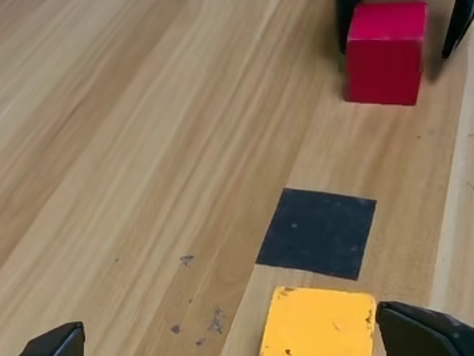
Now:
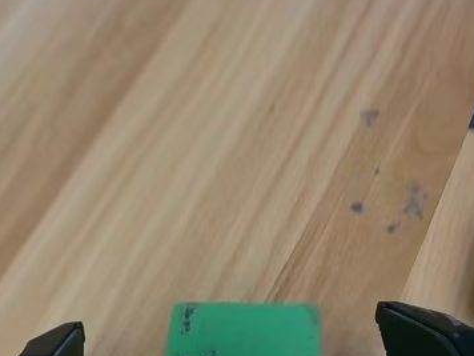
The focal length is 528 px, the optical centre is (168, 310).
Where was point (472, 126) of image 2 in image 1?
[257, 261]
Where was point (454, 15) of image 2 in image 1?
[247, 182]
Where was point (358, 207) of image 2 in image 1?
[176, 328]
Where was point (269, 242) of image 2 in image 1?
out of view
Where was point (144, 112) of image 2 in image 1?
[23, 268]
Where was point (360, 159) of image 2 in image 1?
[178, 292]
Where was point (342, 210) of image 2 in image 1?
[165, 332]
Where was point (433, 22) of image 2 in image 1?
[232, 187]
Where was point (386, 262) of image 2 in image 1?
out of view
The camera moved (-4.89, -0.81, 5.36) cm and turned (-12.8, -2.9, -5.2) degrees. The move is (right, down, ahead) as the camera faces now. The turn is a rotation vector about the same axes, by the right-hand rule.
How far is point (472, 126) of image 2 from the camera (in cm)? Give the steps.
In image 1: (257, 261)
Lens distortion: small
Without the rotation = (257, 261) rotated by (12.8, 2.9, 5.2) degrees = (299, 147)
Parallax in x = 299 - 472 = -173 px
Pixels from centre = 299 - 168 = 131 px
Depth = (focal length * move right - pixels from centre * move ahead) / parallax = (528 * (-4.89) - 131 * 5.36) / (-173) = (-2581.92 - 702.16) / (-173) = -3284.08 / (-173) = 19.0 cm
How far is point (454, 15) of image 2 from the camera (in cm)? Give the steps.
In image 1: (247, 182)
Lens distortion: small
Without the rotation = (247, 182) rotated by (12.8, 2.9, 5.2) degrees = (301, 56)
Parallax in x = 301 - 454 = -153 px
Pixels from centre = 301 - 168 = 133 px
Depth = (focal length * move right - pixels from centre * move ahead) / parallax = (528 * (-4.89) - 133 * 5.36) / (-153) = (-2581.92 - 712.88) / (-153) = -3294.8 / (-153) = 21.5 cm
